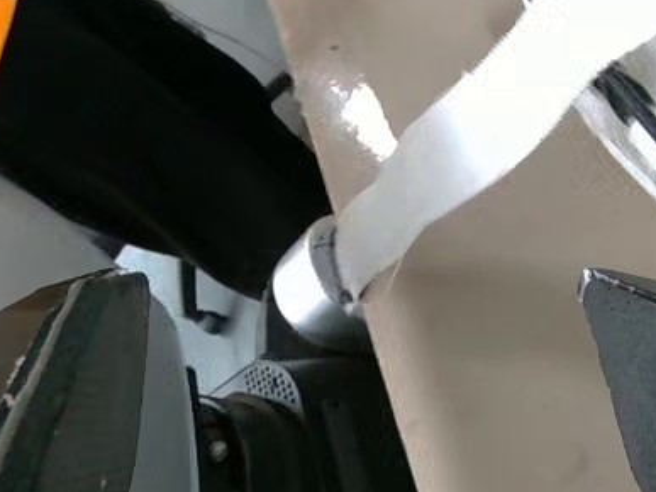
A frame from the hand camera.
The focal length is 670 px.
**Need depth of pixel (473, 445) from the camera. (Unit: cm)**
18.4

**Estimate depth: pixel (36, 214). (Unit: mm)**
250

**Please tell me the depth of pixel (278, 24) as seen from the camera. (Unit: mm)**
325

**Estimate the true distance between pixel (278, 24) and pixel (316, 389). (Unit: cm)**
18.7

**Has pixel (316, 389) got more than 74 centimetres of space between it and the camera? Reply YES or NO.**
NO.

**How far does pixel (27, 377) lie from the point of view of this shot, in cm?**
6.6

